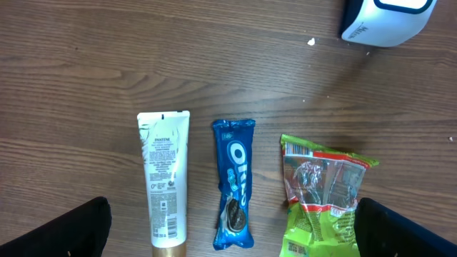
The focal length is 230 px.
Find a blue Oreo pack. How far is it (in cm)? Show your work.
Location: (233, 131)
Edges: (233, 121), (233, 243)
Apparent size = 243 - 121 = 122 px
Real size ≈ 17.4 cm
Distance = focal length × real size / apparent size = 230 × 17.4 / 122 = 32.8 cm
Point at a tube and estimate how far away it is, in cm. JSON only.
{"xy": [162, 126], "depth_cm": 33.9}
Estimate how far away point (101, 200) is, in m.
0.09
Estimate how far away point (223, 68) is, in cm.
35.1
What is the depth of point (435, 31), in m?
0.36
